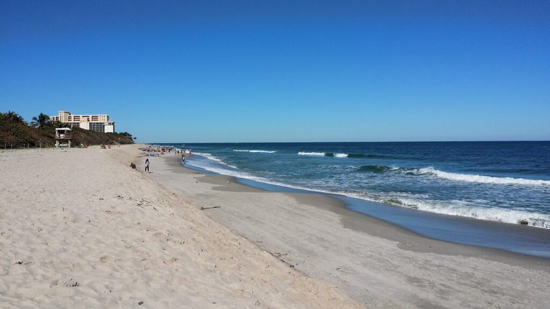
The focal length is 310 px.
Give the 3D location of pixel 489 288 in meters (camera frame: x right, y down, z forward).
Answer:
(4.19, 2.63, 6.09)

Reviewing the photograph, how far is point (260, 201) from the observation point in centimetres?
1411

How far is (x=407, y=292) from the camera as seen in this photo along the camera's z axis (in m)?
5.80

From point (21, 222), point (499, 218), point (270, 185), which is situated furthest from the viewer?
point (270, 185)

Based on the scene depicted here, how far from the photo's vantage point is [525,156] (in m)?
51.0

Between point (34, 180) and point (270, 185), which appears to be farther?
point (270, 185)

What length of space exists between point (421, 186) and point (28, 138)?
50.4m

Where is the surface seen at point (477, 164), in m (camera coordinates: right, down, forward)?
(24.89, 1.22, 38.19)

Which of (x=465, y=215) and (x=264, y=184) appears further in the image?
(x=264, y=184)

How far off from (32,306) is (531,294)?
797 centimetres

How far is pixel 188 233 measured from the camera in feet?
22.6

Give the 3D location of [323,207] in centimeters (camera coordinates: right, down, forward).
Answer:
(209, 230, 1352)

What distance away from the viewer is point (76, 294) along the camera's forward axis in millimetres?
3771

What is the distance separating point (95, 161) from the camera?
2278 cm

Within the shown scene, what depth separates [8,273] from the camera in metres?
4.03

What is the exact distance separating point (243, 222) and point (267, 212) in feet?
6.74

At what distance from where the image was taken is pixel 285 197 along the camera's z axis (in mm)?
15641

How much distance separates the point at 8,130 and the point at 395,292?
51443 millimetres

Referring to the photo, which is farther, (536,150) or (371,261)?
(536,150)

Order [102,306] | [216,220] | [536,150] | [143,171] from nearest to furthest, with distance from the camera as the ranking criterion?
1. [102,306]
2. [216,220]
3. [143,171]
4. [536,150]

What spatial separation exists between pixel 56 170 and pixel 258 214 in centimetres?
1089

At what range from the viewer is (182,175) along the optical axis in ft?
81.5

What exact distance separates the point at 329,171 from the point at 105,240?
26013 mm
